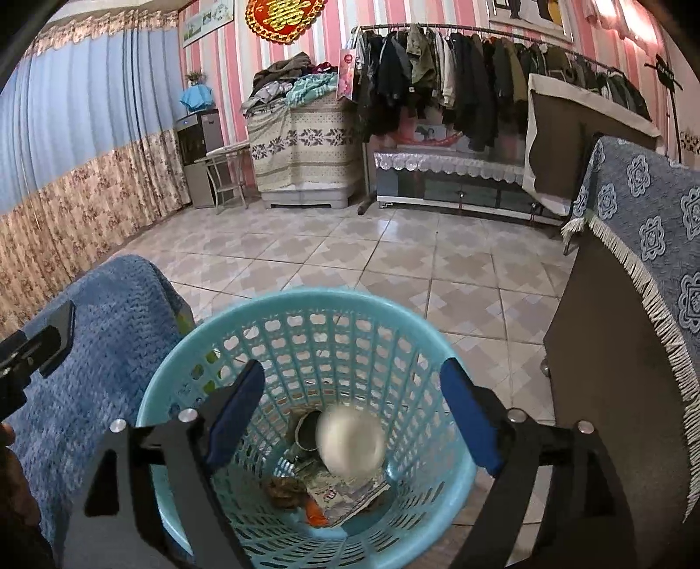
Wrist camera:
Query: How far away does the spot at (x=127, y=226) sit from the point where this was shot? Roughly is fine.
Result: 1.9 m.
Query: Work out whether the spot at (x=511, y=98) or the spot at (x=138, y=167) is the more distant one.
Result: The spot at (x=138, y=167).
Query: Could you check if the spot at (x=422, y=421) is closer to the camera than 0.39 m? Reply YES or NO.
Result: YES.
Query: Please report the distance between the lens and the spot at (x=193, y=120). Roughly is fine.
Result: 1.9 m.
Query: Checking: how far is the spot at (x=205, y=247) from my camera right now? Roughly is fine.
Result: 1.6 m.
